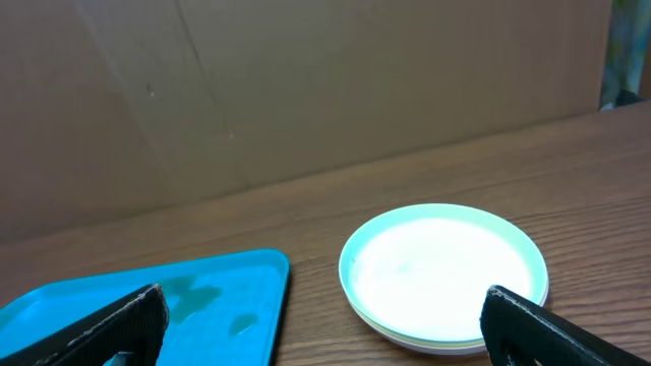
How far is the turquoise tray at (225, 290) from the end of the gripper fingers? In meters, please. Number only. 0.331
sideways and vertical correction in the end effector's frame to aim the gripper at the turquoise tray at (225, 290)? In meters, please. 0.117 to the left and 0.208 down
